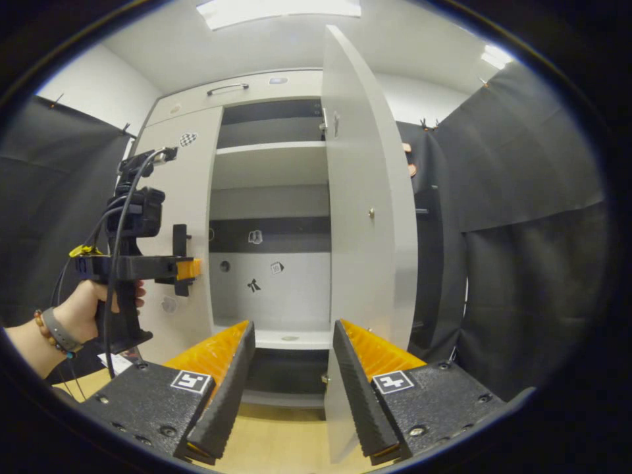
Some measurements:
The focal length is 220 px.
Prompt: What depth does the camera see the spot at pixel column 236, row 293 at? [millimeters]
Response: Roughly 664mm from the viewpoint.

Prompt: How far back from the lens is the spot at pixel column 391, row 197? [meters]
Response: It's roughly 0.112m from the lens.

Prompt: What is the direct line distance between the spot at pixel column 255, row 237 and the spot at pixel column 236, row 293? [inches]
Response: 9.2in or so.

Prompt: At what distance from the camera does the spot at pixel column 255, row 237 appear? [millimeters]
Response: 671mm from the camera.

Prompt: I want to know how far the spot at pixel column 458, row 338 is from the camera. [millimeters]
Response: Looks like 870mm.

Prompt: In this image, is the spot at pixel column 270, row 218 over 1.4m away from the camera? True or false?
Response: False.

